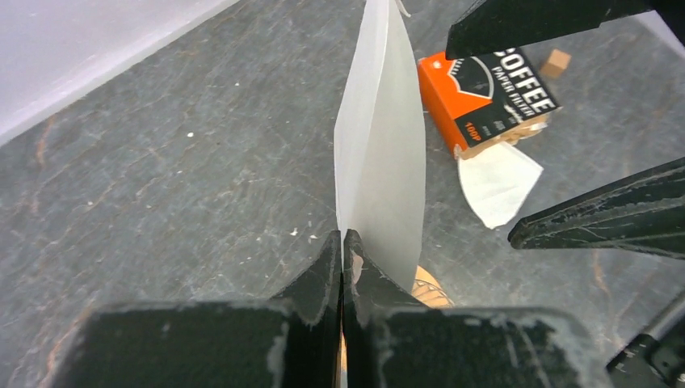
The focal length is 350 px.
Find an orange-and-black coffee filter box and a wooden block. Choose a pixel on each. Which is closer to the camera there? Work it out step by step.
Orange-and-black coffee filter box: at (486, 96), depth ≈ 43.2 cm
Wooden block: at (555, 65), depth ≈ 47.9 cm
Comparison: 43.2 < 47.9
Closer to the camera: orange-and-black coffee filter box
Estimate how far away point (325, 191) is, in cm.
46.2
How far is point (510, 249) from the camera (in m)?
0.44
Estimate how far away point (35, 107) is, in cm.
48.8
